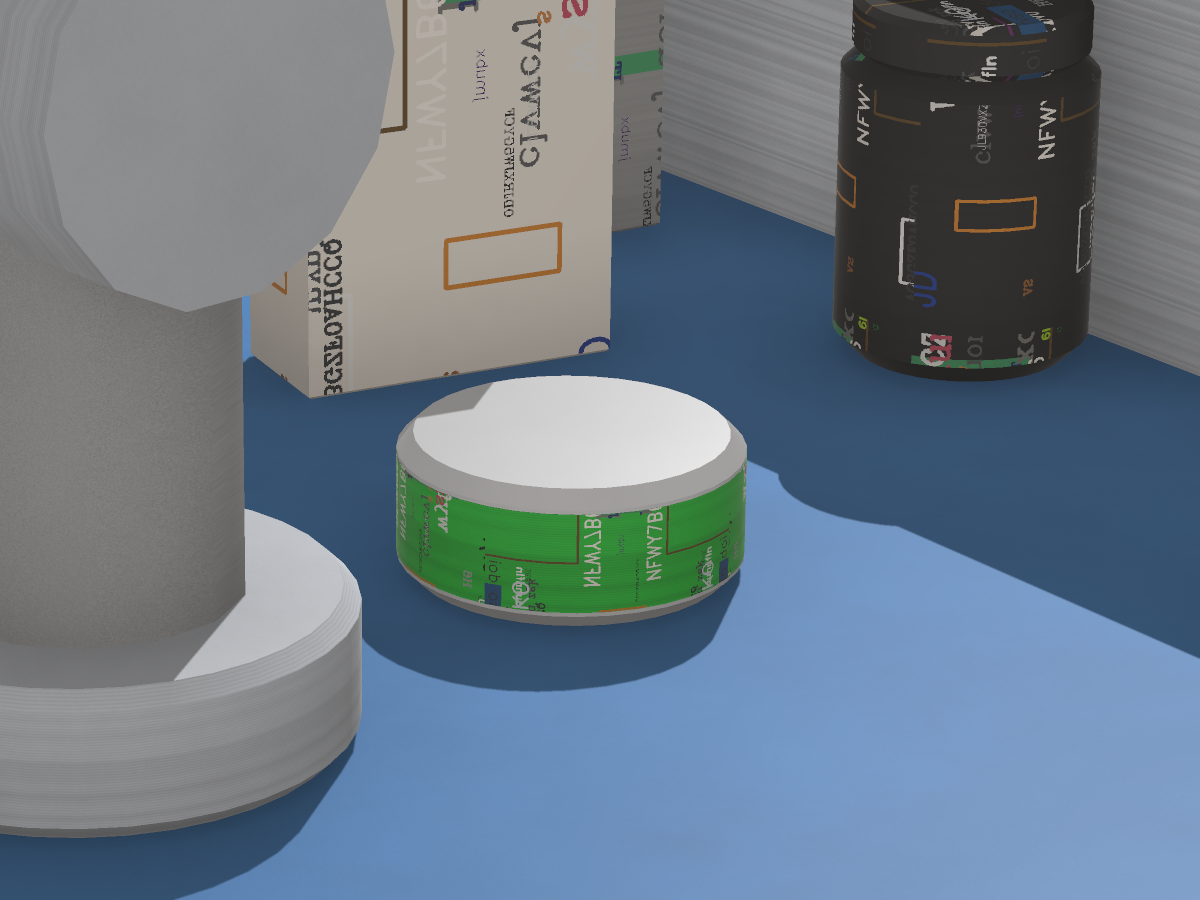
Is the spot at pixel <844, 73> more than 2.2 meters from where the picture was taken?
no
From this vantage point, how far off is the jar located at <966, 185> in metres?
1.35
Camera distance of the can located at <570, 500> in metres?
1.20
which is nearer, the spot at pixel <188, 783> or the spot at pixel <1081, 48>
spot at pixel <188, 783>
